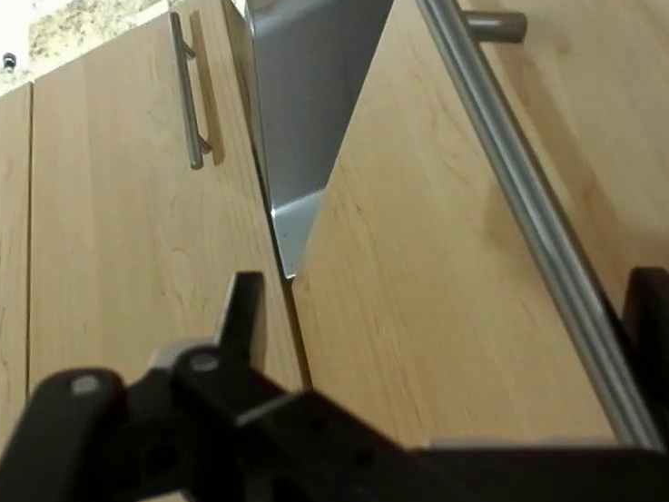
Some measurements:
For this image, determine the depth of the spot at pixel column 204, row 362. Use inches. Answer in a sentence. The spot at pixel column 204, row 362 lies at roughly 4.5 inches from the camera.
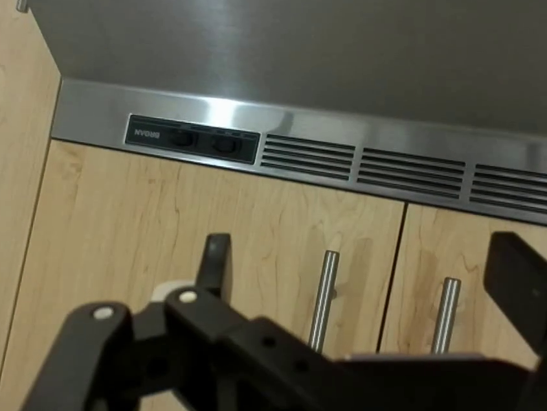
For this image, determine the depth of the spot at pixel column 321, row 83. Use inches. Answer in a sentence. The spot at pixel column 321, row 83 lies at roughly 15.4 inches from the camera.
